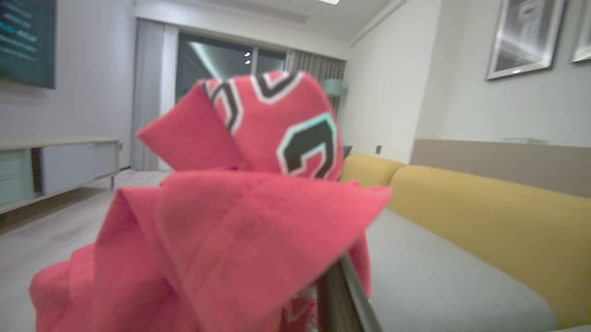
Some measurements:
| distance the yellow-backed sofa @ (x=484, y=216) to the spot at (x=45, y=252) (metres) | 2.16 |
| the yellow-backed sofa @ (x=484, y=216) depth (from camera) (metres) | 0.99 |
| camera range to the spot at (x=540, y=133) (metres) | 1.48 |
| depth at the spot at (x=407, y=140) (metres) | 2.21 |
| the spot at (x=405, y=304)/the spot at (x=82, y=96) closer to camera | spot at (x=405, y=304) |
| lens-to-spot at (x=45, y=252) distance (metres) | 1.14 |
